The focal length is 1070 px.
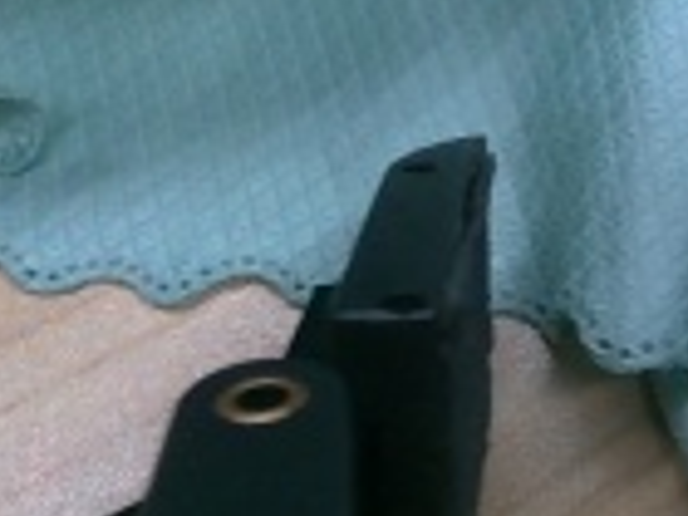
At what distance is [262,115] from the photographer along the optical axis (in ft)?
0.398

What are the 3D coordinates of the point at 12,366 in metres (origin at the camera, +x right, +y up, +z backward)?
(-0.033, -0.011, -0.116)

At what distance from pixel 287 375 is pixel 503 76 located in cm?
4.3

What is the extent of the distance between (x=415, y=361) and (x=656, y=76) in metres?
0.037

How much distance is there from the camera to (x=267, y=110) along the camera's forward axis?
121 millimetres

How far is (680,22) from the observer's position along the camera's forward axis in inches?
3.62

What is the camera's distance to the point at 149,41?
12.7 cm

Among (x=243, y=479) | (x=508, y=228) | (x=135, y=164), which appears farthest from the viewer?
(x=135, y=164)

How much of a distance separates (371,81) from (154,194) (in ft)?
0.092

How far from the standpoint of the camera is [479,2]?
0.107 m

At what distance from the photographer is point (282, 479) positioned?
0.064 meters

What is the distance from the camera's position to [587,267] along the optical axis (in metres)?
0.090

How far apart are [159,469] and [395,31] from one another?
0.061 metres

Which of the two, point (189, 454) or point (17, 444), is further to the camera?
point (17, 444)

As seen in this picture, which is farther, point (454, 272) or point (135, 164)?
point (135, 164)

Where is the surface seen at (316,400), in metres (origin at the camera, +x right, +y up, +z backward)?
(-0.001, -0.009, -0.071)

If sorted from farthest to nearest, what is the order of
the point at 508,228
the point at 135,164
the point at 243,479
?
the point at 135,164 > the point at 508,228 > the point at 243,479

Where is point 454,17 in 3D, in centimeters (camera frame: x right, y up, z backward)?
(1.1, 2.5, -10.8)

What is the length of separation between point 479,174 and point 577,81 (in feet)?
0.048

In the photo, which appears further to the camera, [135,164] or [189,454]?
[135,164]

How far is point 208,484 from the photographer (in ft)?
0.211

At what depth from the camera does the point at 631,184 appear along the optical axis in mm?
89
